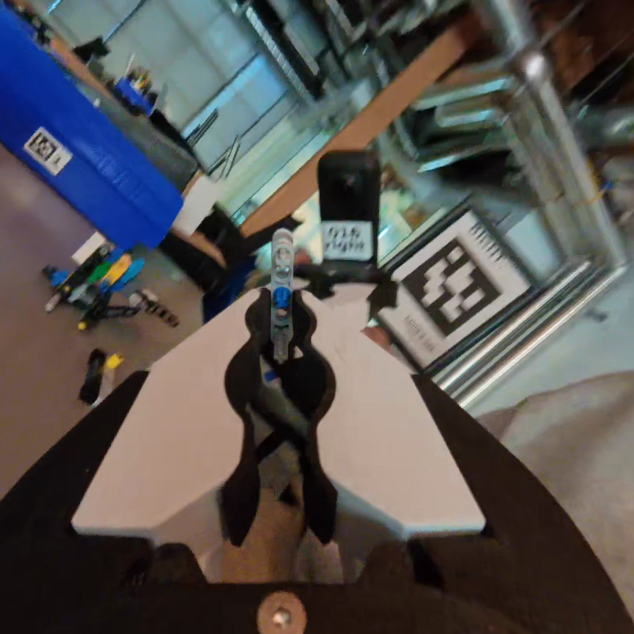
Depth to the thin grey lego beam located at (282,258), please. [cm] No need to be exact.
14 cm
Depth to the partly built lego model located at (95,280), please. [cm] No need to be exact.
30 cm
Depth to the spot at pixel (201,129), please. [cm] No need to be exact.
306 cm
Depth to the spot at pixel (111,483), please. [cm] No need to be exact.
7 cm
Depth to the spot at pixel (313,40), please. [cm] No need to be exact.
484 cm
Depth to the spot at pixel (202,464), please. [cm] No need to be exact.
7 cm
